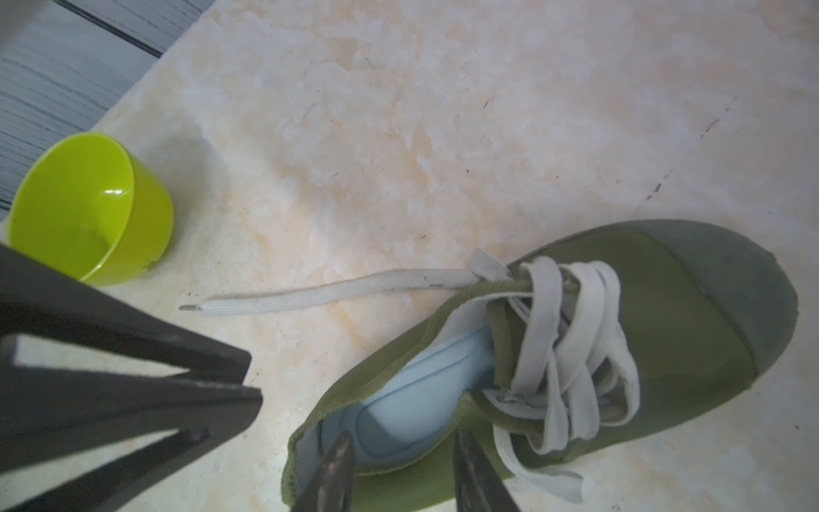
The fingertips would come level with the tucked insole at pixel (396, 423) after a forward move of 6cm.
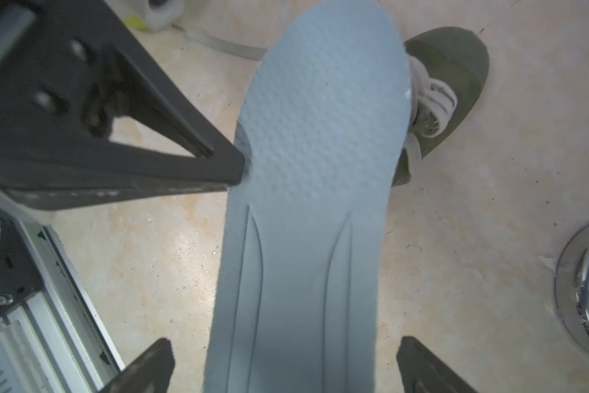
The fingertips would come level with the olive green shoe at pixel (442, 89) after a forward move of 14cm.
